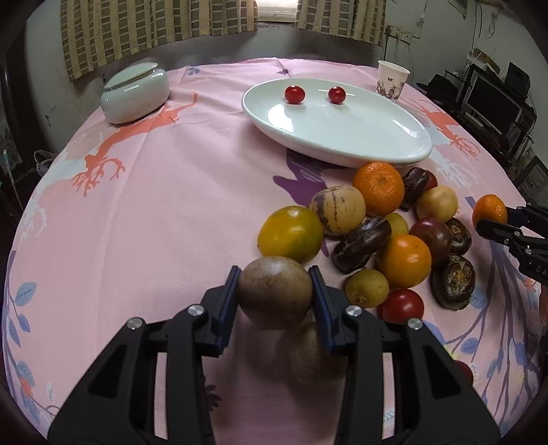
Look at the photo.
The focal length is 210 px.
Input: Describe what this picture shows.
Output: A black gripper reaches over a pile of assorted fruits and vegetables on a pink patterned tablecloth, with a white dish behind them and another gripper holding an orange item at the right.
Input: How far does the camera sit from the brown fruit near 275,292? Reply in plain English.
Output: The estimated depth of the brown fruit near 275,292 from the camera is 0.094 meters.
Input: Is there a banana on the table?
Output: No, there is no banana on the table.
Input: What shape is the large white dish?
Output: Oval
